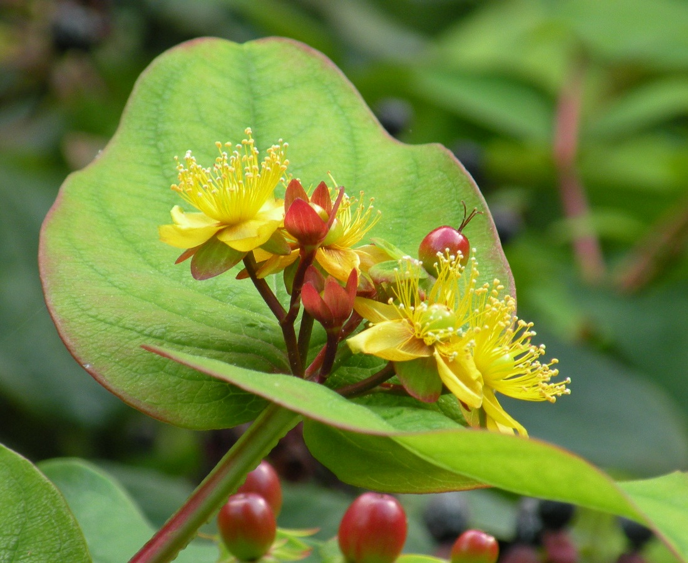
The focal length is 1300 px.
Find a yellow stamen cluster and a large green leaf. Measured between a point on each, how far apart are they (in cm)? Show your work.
Yellow stamen cluster: pixel (509, 349), depth ≈ 19.2 cm
Large green leaf: pixel (137, 197), depth ≈ 20.9 cm
Offset in the image plane ≈ 6.2 cm
Depth offset = 20.9 - 19.2 = 1.7 cm
Straight-line distance = √(offset in the image plane² + depth offset²) = √(6.2² + 1.7²) = 6.4 cm
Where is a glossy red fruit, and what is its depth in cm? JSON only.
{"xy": [446, 243], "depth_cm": 19.1}
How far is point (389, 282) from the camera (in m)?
0.187
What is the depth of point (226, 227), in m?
0.191
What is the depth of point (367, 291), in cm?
18.8
